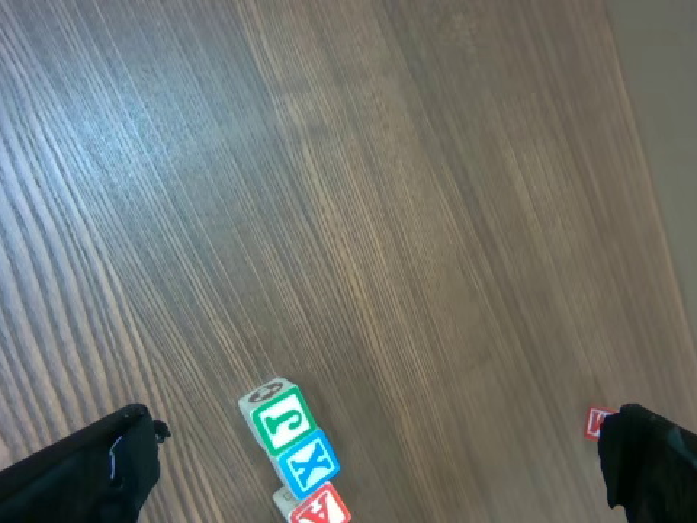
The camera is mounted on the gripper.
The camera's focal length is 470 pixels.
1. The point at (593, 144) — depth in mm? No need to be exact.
437 mm, roughly.
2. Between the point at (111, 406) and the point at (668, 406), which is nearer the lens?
Closer: the point at (111, 406)
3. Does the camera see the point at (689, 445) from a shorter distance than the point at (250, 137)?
yes
